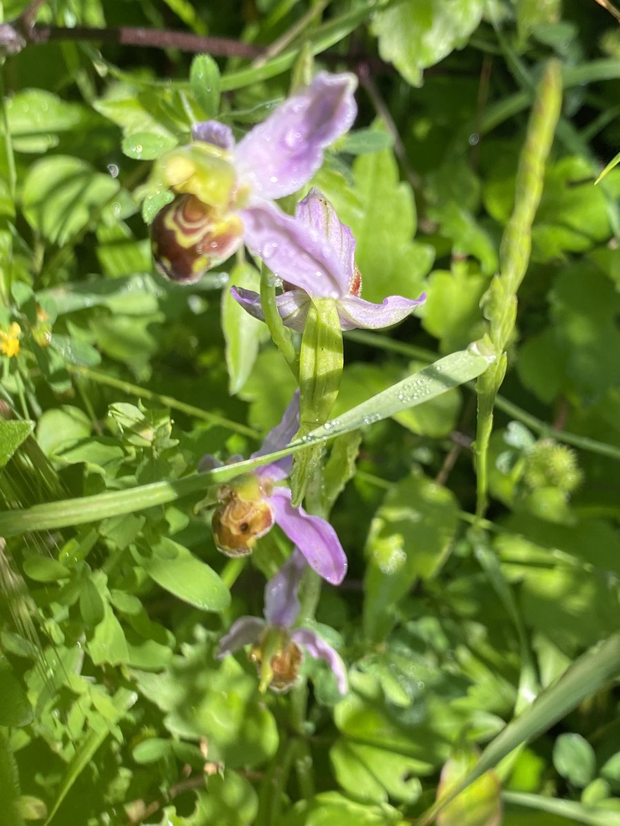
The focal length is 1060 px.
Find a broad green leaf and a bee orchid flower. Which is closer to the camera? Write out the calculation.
Broad green leaf: pixel (405, 546), depth ≈ 20.0 cm
Bee orchid flower: pixel (252, 189), depth ≈ 12.0 cm
Depths: 12.0 < 20.0
Closer to the camera: bee orchid flower
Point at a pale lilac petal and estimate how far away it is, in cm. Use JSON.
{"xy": [296, 136], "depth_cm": 11.4}
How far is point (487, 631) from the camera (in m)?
0.221
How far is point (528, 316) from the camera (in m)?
0.244
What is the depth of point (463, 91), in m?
0.248
